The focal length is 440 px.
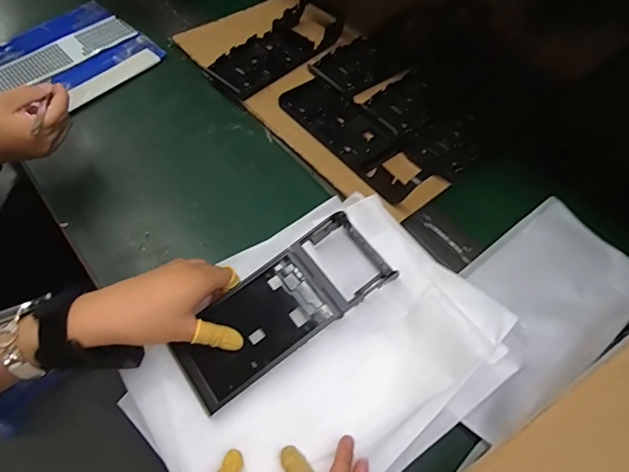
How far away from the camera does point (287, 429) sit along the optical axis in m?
0.376

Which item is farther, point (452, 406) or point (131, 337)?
point (452, 406)

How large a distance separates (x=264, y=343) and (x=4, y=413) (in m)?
0.953

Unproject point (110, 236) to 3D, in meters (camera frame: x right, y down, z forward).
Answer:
(-0.222, 0.000, 0.462)

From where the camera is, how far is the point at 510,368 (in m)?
0.404

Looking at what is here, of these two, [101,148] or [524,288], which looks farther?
[101,148]

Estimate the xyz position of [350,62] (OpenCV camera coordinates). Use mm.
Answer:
(49, -245, 623)

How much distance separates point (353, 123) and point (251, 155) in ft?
0.440

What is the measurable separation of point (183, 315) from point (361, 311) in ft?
0.535

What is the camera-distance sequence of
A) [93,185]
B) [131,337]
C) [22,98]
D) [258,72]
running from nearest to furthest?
[131,337] < [22,98] < [93,185] < [258,72]

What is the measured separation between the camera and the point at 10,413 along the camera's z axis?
0.985 m

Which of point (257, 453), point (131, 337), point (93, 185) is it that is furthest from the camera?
point (93, 185)

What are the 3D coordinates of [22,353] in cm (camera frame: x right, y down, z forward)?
(-21.5, 8.6, 30.9)

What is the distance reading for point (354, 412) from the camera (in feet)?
1.247

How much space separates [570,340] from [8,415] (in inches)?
44.91

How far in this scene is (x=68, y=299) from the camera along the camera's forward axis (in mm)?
330

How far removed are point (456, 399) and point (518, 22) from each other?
0.550m

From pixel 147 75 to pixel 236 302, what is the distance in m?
0.383

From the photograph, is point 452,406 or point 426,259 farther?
point 426,259

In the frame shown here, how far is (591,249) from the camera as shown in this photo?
49.4 cm

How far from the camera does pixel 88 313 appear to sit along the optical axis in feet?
1.058

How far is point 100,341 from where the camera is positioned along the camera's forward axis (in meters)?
0.321

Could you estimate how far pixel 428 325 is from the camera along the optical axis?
40.8 cm
